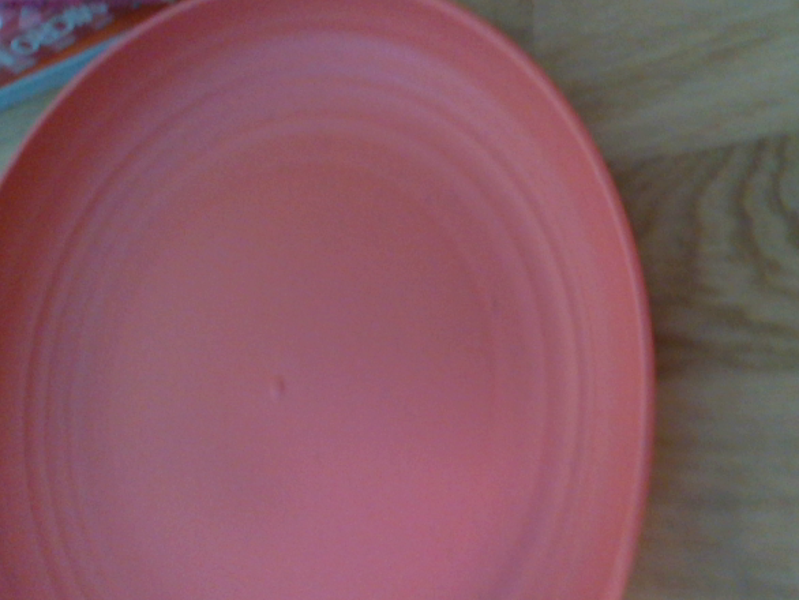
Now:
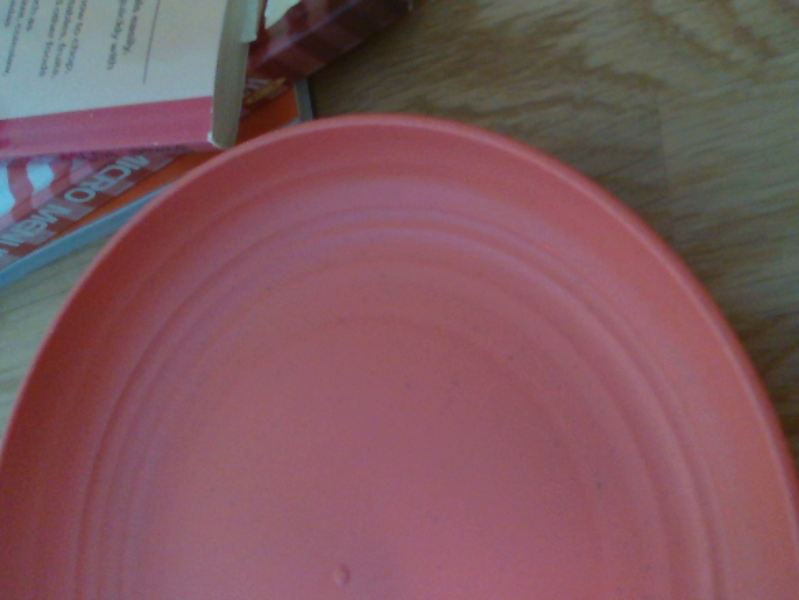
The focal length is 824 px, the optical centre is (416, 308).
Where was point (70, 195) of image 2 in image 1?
[15, 44]
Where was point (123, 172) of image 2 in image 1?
[67, 26]
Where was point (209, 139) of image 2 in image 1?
out of view
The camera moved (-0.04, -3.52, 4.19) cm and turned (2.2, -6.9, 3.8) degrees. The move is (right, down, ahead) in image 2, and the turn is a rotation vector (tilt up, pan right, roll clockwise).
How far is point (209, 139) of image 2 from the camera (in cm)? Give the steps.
Match in image 1: out of view, so can't triangulate
Estimated depth ≈ 20.3 cm
